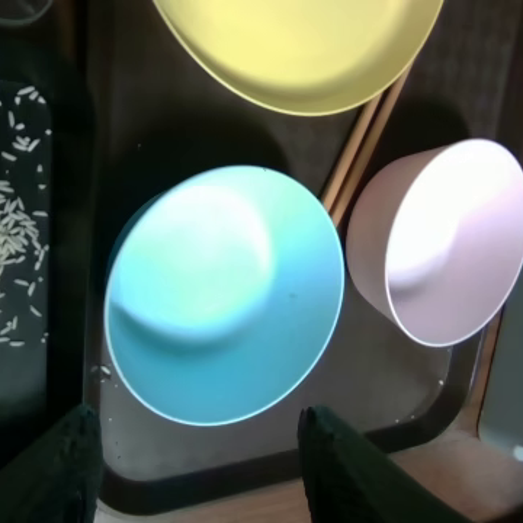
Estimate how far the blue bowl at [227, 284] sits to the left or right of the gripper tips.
Right by 0.7 in.
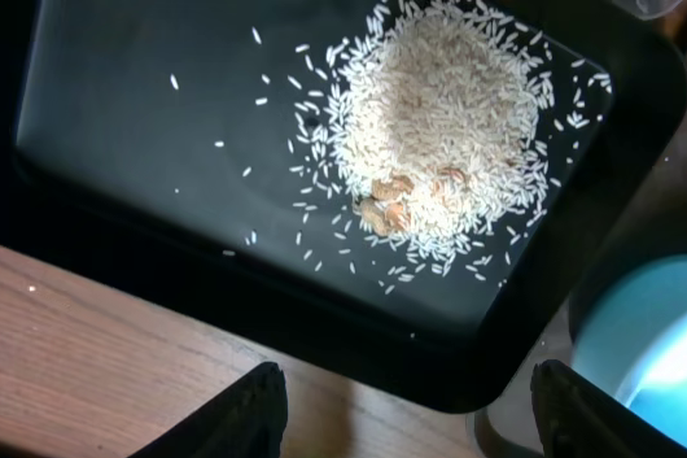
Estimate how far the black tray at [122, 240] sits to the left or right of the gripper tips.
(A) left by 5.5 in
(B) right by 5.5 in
(A)
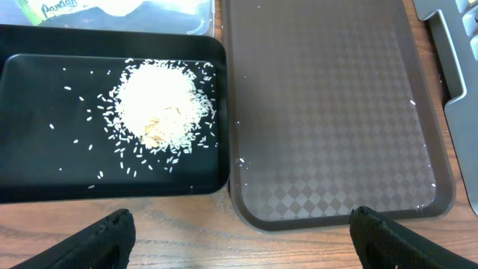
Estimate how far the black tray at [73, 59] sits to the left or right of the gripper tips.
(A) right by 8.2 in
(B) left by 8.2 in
(B)
